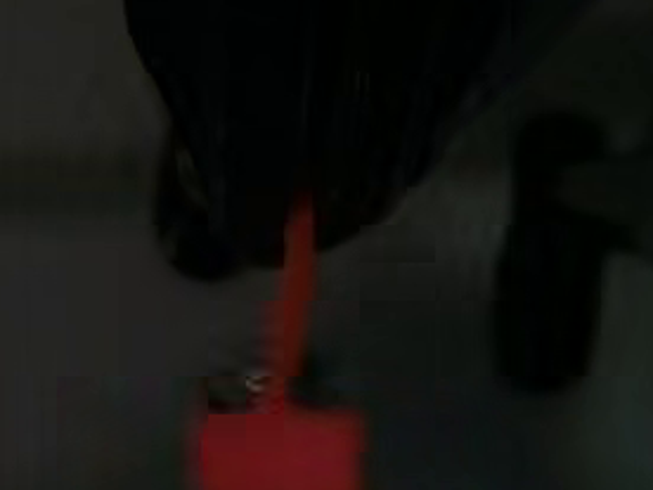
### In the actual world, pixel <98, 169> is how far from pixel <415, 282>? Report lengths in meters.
0.235

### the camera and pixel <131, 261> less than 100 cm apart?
Yes

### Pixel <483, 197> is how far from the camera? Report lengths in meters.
0.682

